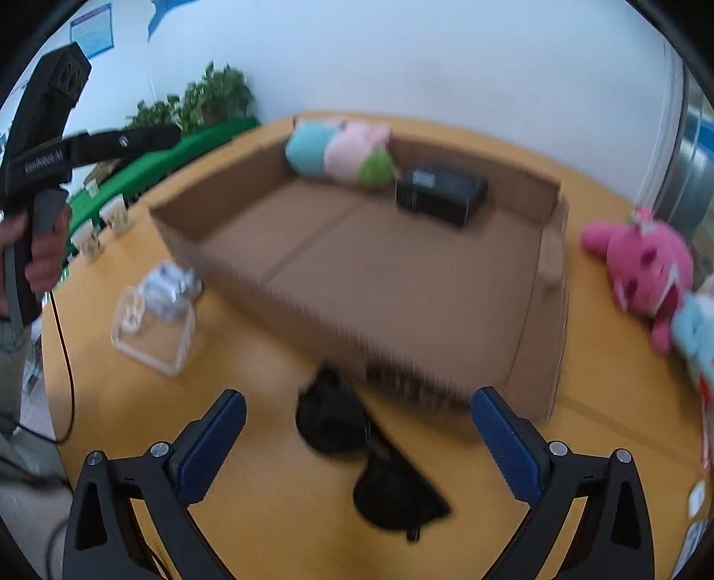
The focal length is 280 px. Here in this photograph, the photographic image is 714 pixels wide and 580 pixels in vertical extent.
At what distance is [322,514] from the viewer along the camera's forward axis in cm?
14.8

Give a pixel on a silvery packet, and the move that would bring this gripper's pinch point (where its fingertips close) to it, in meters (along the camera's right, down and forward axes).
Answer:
(170, 286), offset (-0.225, -0.063, 0.143)

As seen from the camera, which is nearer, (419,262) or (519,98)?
(419,262)

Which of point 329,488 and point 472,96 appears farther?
point 472,96

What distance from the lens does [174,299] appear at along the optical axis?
0.870ft

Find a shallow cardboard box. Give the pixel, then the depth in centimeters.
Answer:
[549,250], 21.0 centimeters

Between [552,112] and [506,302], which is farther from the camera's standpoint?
[552,112]

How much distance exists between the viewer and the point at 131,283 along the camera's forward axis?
31.9cm

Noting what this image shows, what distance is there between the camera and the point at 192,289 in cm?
27.9

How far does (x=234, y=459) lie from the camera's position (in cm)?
17.2

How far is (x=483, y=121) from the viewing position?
528 millimetres

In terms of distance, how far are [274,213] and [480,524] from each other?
433 mm

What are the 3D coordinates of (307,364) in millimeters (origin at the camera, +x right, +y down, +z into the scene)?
(-42, 47, 224)

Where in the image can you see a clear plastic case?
(152, 330)

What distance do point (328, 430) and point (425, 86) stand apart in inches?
31.55

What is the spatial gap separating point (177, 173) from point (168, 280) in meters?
0.591

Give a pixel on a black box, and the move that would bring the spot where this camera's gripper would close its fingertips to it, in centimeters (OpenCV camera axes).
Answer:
(442,190), offset (10.6, -18.5, 18.3)

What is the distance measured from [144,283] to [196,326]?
130 millimetres

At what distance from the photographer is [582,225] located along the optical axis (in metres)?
0.353

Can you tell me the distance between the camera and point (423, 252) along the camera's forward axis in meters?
0.305

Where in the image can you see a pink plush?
[647,263]

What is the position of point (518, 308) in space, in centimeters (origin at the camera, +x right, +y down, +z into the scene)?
(16.5, 0.1, 24.7)
